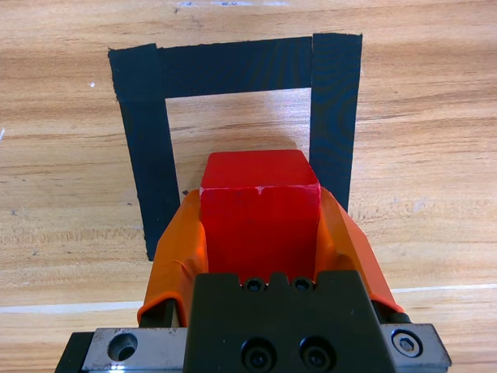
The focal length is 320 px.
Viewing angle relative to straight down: 23 degrees
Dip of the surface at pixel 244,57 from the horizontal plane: 0 degrees
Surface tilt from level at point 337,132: 0 degrees
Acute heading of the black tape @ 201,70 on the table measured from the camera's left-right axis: 3 degrees
